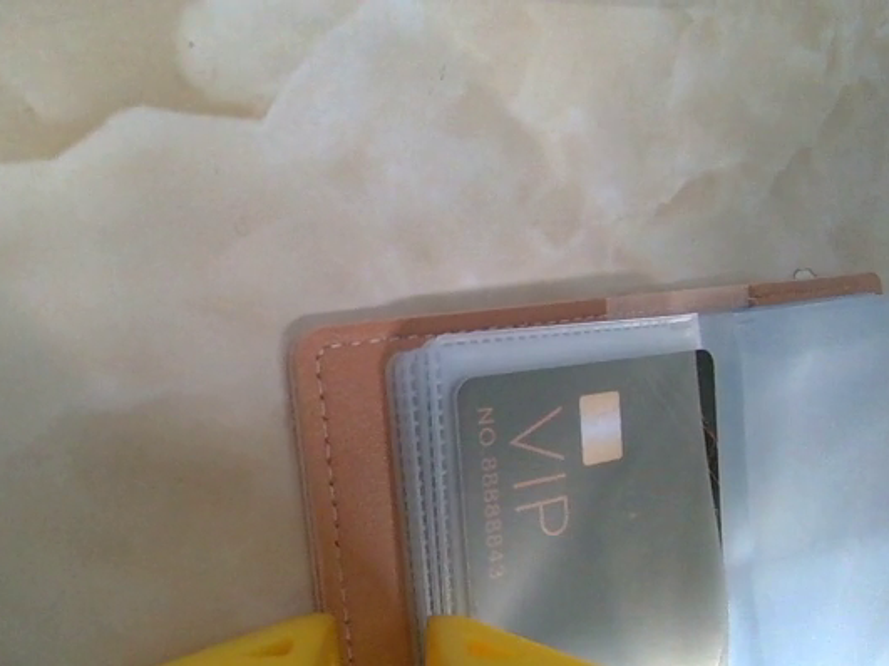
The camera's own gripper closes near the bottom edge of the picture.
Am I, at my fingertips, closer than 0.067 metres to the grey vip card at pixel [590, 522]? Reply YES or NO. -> YES.
